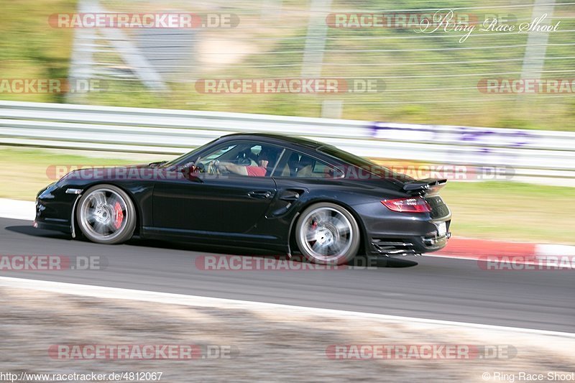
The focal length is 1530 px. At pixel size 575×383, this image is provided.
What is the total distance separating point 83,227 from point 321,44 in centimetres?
1488

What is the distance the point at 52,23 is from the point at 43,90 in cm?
668

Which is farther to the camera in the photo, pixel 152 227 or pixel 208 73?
pixel 208 73

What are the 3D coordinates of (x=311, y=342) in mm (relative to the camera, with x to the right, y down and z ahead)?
(154, 966, 9789)

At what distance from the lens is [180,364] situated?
8.76 metres

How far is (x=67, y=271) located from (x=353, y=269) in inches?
119

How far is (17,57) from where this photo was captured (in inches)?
1619

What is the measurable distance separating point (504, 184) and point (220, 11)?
48.5ft

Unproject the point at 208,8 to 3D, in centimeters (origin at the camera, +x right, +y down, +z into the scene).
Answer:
(-209, -483, 4034)

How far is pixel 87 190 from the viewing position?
15.7 metres

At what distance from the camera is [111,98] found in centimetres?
3487

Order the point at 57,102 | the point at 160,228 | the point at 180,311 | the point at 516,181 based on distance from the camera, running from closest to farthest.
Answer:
the point at 180,311, the point at 160,228, the point at 516,181, the point at 57,102

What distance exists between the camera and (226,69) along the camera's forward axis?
122 ft

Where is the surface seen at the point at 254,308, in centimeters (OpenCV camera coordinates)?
(-24, 87, 1136)

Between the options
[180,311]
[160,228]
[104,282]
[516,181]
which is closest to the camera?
[180,311]

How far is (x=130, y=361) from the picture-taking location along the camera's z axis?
28.8ft

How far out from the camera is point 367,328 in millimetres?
10562

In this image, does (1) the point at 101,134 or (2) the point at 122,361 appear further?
(1) the point at 101,134

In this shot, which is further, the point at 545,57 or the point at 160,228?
the point at 545,57

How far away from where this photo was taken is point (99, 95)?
113ft

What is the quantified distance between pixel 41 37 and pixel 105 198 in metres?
27.3

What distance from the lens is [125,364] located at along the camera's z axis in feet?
28.5

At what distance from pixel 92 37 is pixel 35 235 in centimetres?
1721
